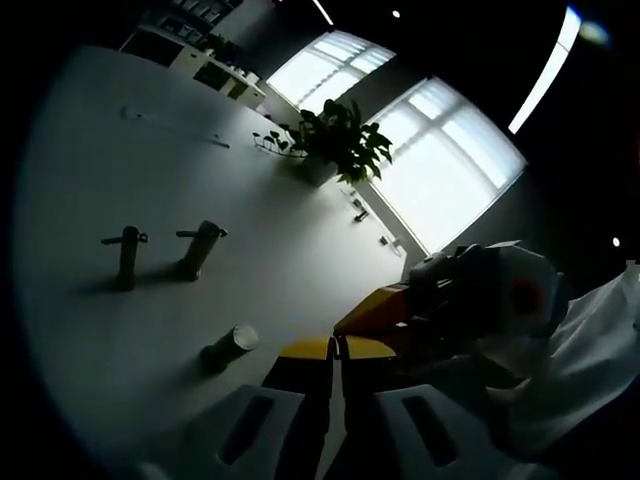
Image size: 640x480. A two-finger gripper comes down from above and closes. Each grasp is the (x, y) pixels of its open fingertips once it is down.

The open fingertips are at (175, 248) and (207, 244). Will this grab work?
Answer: No

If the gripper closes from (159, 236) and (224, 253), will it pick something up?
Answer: Yes

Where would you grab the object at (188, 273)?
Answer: [[193, 223], [206, 280]]

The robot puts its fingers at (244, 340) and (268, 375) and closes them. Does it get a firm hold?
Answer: No

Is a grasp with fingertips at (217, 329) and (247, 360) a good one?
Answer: Yes

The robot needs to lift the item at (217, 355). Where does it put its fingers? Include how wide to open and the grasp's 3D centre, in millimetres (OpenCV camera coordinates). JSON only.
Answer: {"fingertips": [[212, 326], [245, 371]], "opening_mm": 42, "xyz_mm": [-79, 79, 131]}

